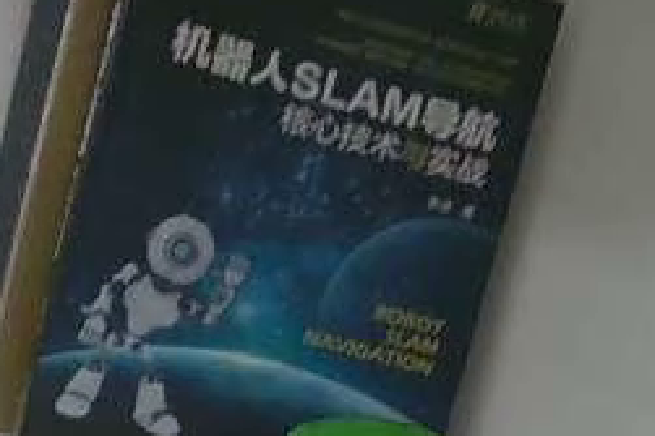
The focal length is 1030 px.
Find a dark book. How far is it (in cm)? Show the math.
Location: (319, 100)
Opposite edges: (81, 164), (486, 275)
Apparent size = √((486 - 81)² + (275 - 164)²) = 420 px
Real size ≈ 17.2 cm
Depth = focal length · real size / apparent size = 1030 · 17.2 / 420 = 42.2 cm
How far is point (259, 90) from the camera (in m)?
0.41
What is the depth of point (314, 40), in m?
0.41
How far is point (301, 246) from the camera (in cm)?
42.3
